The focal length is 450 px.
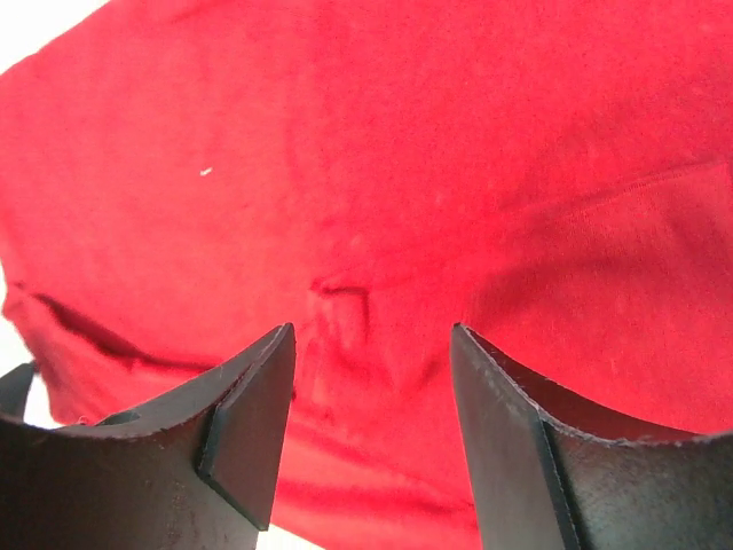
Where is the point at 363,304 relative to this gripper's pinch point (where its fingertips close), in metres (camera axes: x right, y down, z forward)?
(-0.005, -0.007, 0.084)

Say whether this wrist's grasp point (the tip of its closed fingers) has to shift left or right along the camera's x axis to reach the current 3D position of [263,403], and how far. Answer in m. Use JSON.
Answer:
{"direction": "left", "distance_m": 0.025}

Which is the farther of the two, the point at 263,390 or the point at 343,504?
the point at 343,504

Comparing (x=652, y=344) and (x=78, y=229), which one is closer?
(x=652, y=344)

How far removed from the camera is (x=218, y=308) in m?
0.297

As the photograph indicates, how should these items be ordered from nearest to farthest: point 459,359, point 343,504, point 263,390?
1. point 263,390
2. point 459,359
3. point 343,504

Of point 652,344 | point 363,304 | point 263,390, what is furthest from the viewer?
point 363,304

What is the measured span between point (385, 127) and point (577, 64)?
0.078 m

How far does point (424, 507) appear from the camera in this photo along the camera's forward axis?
0.845ft

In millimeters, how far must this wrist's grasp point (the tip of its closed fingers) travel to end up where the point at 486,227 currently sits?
72

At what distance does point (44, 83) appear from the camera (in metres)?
0.314

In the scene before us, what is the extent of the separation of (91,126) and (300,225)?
0.184 m

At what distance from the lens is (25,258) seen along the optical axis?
0.423 m

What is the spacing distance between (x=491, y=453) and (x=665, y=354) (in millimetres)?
102

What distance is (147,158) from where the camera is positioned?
0.933ft

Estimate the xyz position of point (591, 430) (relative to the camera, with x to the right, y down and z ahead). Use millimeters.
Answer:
(32, 22, 67)

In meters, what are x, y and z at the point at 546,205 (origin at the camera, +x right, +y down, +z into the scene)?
(0.065, -0.029, 0.171)

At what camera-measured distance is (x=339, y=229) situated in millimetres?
226

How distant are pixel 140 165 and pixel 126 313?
0.434 feet

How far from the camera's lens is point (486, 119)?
0.173m

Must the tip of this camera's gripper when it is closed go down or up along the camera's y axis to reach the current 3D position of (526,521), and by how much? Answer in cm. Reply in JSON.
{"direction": "down", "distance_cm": 2.4}

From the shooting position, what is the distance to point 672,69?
139 mm

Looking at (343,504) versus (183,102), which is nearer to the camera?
(183,102)

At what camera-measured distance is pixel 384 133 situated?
196 millimetres

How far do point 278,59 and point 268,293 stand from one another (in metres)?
0.126

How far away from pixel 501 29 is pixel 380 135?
2.47 inches

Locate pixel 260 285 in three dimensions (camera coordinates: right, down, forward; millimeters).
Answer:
(-68, 2, 268)
